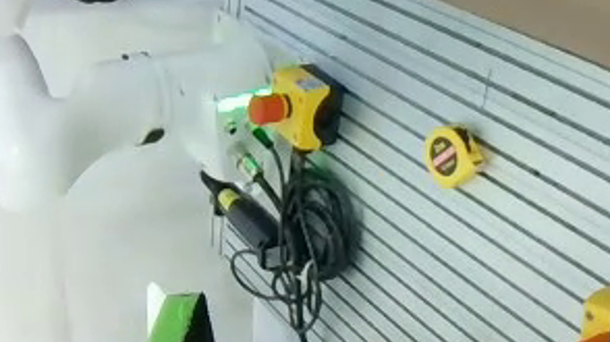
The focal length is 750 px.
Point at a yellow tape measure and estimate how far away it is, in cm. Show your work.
Position in the image: (453, 156)
Edges: (438, 128), (465, 182)
Apparent size = √((465 − 438)² + (182 − 128)²) = 60 px
Physical size ≈ 6.0 cm
Distance = focal length × physical size / apparent size = 750 × 6.0 / 60 = 75.0 cm
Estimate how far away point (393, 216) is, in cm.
85.5
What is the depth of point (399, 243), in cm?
85.2
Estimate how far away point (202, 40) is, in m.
2.173
